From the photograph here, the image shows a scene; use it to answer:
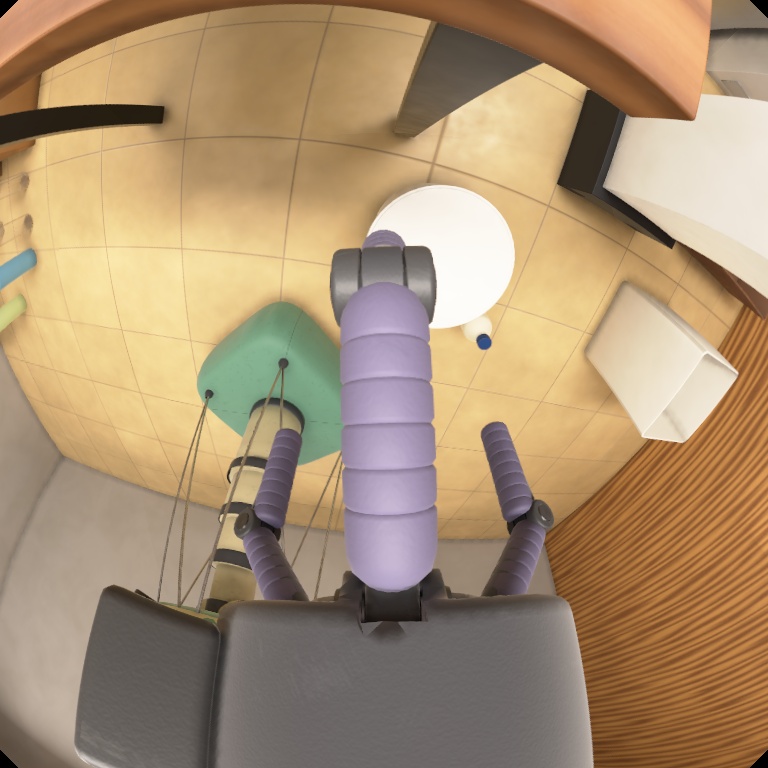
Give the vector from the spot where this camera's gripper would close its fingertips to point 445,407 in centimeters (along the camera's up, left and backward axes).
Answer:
(-8.8, -23.1, -106.4)

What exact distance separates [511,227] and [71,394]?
2.17 metres

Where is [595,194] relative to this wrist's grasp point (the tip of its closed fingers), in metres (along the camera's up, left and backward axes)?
(0.433, -0.479, -0.392)

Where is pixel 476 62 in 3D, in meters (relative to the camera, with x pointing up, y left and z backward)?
(0.180, -0.052, -0.108)

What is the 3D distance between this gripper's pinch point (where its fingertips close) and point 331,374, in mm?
782

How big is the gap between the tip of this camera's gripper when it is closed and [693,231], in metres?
0.68

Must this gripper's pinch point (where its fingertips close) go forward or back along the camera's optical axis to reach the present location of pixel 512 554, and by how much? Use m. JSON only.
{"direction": "back", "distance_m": 0.041}

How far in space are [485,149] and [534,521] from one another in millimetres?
851

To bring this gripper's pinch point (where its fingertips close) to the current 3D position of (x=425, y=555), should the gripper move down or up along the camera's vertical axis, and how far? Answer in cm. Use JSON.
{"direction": "down", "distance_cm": 2.2}

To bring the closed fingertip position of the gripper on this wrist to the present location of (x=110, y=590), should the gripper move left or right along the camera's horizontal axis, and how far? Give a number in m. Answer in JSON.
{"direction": "left", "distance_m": 0.046}

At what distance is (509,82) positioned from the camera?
495mm

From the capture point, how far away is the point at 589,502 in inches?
69.76

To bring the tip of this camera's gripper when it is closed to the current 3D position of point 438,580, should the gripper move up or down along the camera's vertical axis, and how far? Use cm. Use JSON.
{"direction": "down", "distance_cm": 2.9}

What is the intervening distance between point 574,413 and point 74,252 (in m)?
2.14

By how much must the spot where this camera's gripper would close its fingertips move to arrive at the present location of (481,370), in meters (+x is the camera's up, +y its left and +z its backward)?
(0.049, -0.339, -0.950)

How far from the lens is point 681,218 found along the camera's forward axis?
0.33m

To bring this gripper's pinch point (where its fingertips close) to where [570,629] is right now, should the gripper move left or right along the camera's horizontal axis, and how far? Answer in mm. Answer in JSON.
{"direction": "right", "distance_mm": 31}

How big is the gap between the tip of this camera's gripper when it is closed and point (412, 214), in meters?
0.54

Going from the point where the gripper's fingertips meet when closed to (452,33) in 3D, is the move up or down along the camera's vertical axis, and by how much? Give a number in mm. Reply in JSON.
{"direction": "up", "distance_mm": 164}

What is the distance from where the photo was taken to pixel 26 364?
40.03 inches
